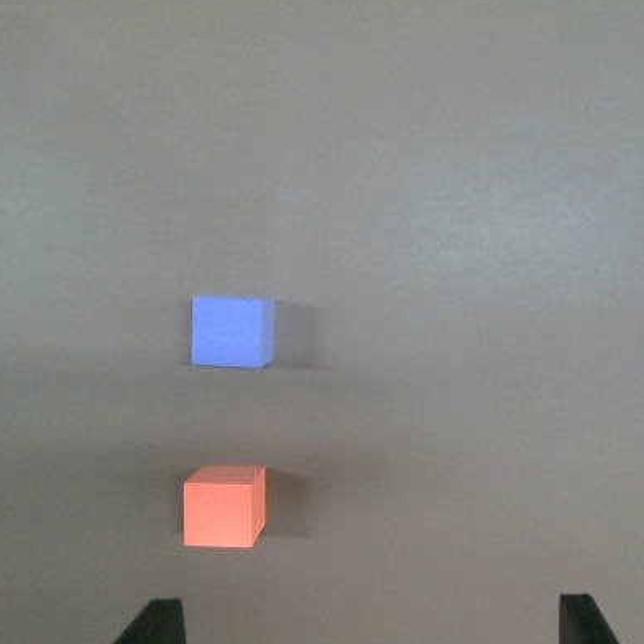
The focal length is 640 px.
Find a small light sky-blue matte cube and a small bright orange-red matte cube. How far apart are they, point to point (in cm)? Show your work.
Small light sky-blue matte cube: at (234, 327), depth ≈ 55.3 cm
Small bright orange-red matte cube: at (222, 495), depth ≈ 57.6 cm
Gap in the image plane ≈ 15.1 cm
Depth gap = 57.6 − 55.3 = 2.3 cm
Straight-line distance = √(gap in the image plane² + depth gap²) = √(15.1² + 2.3²) = 15.3 cm
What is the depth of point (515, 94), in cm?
58.6
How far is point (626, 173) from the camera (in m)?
0.60
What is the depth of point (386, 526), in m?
0.65
